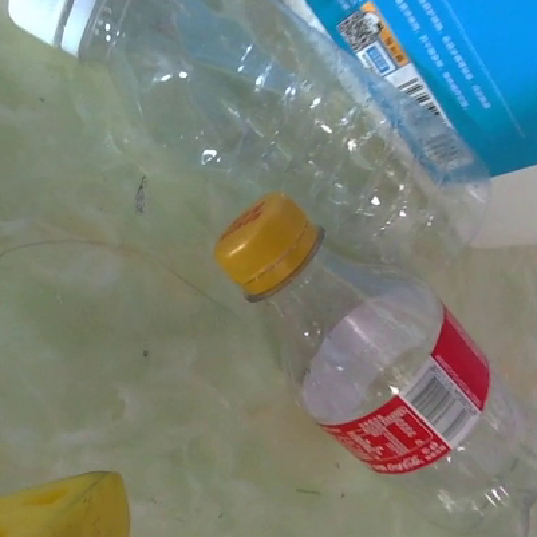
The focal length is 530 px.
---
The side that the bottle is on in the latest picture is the right.
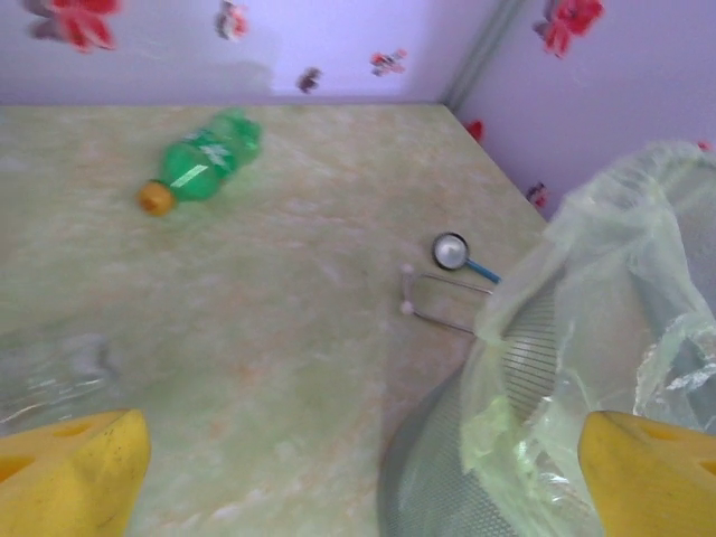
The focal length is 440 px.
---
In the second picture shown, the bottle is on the left.
